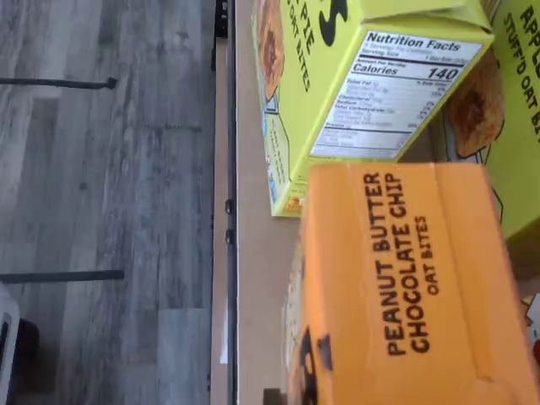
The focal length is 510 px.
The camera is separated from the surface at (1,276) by 971 mm.
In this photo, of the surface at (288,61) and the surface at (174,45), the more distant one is the surface at (174,45).
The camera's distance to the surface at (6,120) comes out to 1124 mm.
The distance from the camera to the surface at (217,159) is 1060 mm.
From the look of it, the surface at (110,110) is 1166 mm from the camera.
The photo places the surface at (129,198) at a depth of 1073 mm.
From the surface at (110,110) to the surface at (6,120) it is 221 mm.
